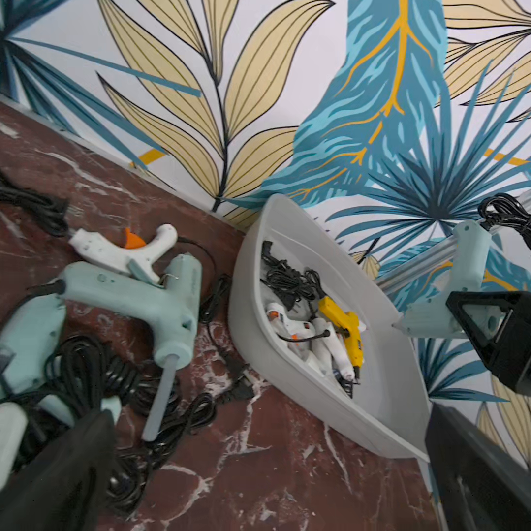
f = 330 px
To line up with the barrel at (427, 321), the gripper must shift right.
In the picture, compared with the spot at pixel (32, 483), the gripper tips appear higher.
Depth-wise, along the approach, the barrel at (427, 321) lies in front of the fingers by 21 cm.
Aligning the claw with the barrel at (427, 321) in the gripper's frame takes 17 cm to the right and 15 cm down.
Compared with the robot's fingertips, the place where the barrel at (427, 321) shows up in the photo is higher.
